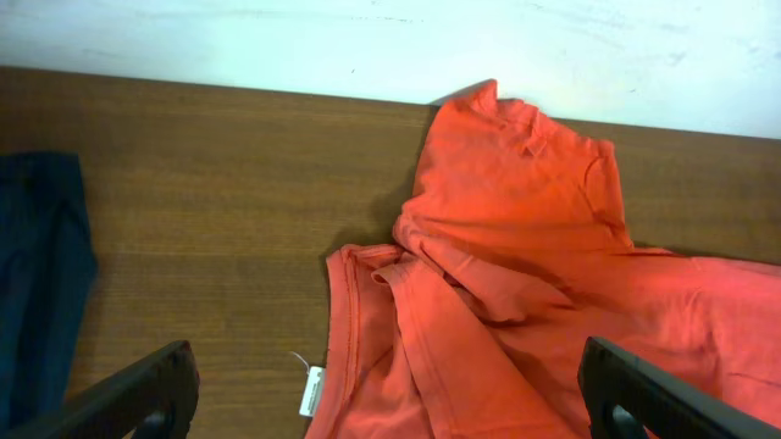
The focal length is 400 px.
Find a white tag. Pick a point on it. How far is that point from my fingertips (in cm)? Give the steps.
Where the fingertips would meet: pixel (388, 360), depth ≈ 9.5 cm
White tag: pixel (310, 390), depth ≈ 27.3 cm
Forward = object depth − fingertip depth = 27.3 − 9.5 = 17.8 cm
Right of the fingertips ≈ -5.6 cm
Down from the fingertips ≈ 8.4 cm
Straight-line distance = √(forward² + right² + down²) = √(17.8² + (-5.6)² + 8.4²) = 20.5 cm
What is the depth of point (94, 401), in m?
0.065
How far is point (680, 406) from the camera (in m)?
0.064
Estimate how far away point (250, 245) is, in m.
0.297
